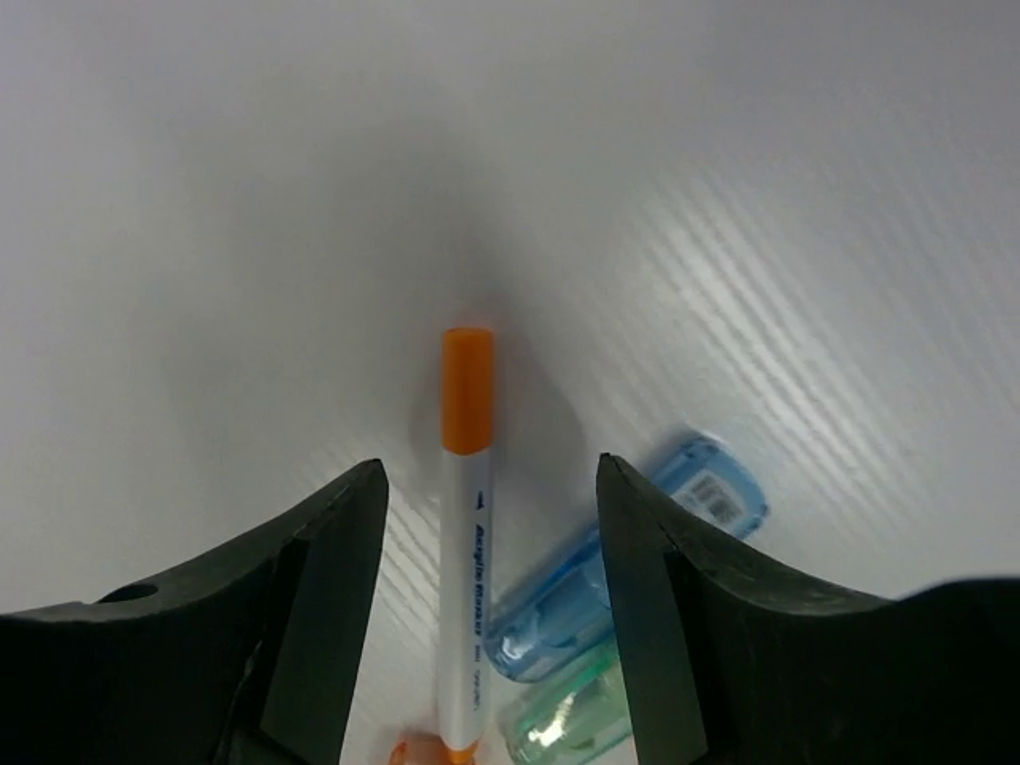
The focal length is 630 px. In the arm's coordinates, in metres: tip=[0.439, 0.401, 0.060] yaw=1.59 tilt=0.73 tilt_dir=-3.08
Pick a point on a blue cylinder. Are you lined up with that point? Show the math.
Blue cylinder: pixel (568, 615)
Where the gripper would land, going straight down: (494, 458)
Offset right in the picture ≈ 0.018 m
Offset up in the picture ≈ -0.041 m
Picture right, in the arm's axes = (cos(yaw), sin(yaw)) = (cos(1.59), sin(1.59)) = (-0.019, 1.000)
Picture up, in the arm's axes = (-sin(yaw), cos(yaw)) = (-1.000, -0.019)
Move = offset right × picture right + offset up × picture up = 0.018 × (-0.019, 1.000) + (-0.041) × (-1.000, -0.019) = (0.041, 0.019) m
New position = tip + move = (0.439, 0.401) + (0.041, 0.019) = (0.480, 0.420) m
Length of the move = √(0.041² + 0.019²) = 0.045 m
Lined up (within 0.02 m)? 0.045 ≥ 0.02, so no
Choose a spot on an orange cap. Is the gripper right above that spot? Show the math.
Orange cap: pixel (467, 392)
Where the gripper would land, going straight down: (494, 458)
Offset right in the picture ≈ -0.006 m
Offset up in the picture ≈ 0.017 m
Picture right, in the arm's axes = (cos(yaw), sin(yaw)) = (cos(1.59), sin(1.59)) = (-0.019, 1.000)
Picture up, in the arm's axes = (-sin(yaw), cos(yaw)) = (-1.000, -0.019)
Move = offset right × picture right + offset up × picture up = -0.006 × (-0.019, 1.000) + 0.017 × (-1.000, -0.019) = (-0.017, -0.006) m
New position = tip + move = (0.439, 0.401) + (-0.017, -0.006) = (0.422, 0.395) m
Length of the move = √((-0.017)² + (-0.006)²) = 0.018 m
Lined up (within 0.02 m)? 0.018 < 0.02, so yes
